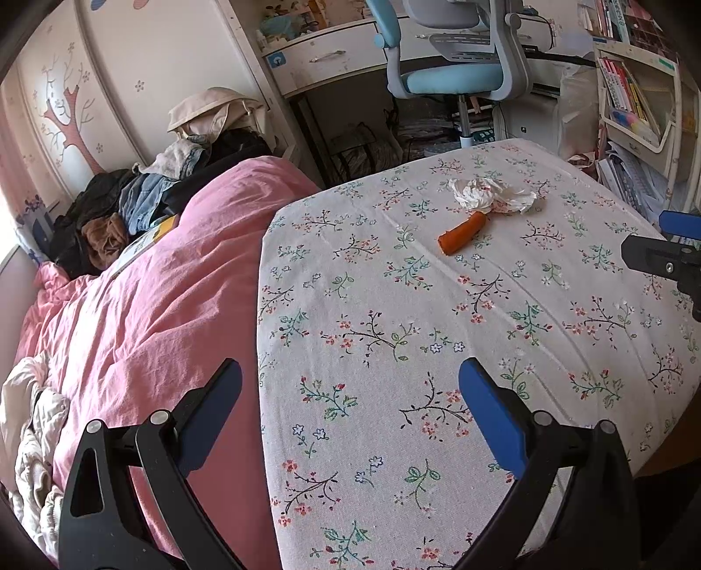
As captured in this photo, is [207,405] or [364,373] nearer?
[207,405]

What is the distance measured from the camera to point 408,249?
0.280m

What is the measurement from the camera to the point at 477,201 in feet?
0.800

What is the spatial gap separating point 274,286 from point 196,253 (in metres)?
0.154

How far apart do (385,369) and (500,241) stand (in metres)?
0.176

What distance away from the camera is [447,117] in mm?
1141

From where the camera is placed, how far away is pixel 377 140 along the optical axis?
3.932 feet

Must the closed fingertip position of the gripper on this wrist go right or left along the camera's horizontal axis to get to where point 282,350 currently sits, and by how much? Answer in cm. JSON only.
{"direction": "left", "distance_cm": 6.0}

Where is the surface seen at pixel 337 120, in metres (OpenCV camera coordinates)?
(-0.063, -0.920, 1.305)

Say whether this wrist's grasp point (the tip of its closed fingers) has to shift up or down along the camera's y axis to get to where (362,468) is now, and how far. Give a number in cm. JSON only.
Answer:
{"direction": "down", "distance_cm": 8.6}

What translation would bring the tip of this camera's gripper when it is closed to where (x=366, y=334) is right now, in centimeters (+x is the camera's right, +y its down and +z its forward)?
(1.5, 0.6, 9.5)

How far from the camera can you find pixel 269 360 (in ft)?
0.762

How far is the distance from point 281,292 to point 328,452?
0.180 metres

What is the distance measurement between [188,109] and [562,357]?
3.373ft

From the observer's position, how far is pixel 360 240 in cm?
31.4

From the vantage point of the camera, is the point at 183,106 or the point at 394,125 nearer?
the point at 183,106

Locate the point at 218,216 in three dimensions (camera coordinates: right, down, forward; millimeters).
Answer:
(-223, -118, 416)

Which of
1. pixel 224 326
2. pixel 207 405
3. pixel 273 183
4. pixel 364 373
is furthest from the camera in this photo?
pixel 273 183

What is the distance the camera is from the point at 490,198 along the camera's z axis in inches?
9.48

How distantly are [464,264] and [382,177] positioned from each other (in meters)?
0.214

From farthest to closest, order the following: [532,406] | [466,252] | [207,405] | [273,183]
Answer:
[273,183], [466,252], [532,406], [207,405]

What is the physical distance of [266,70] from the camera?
0.690 metres

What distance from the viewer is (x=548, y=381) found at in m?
0.144

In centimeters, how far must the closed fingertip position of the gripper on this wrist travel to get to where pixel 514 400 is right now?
8.0

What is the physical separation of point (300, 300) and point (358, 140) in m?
1.209

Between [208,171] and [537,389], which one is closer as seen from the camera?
[537,389]

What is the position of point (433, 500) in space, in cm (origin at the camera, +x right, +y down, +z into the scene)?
(5.2, 13.1, 12.0)
